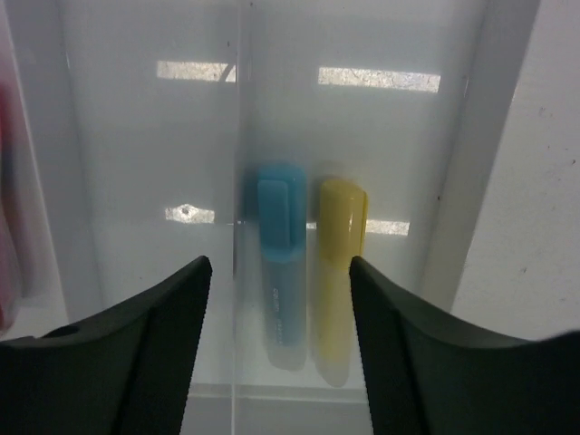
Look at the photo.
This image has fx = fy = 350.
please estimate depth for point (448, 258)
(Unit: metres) 0.194 m
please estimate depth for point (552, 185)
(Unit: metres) 0.180 m
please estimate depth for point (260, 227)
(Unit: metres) 0.170 m
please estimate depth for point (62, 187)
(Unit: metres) 0.167 m
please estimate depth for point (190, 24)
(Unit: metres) 0.149 m
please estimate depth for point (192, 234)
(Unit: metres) 0.185 m
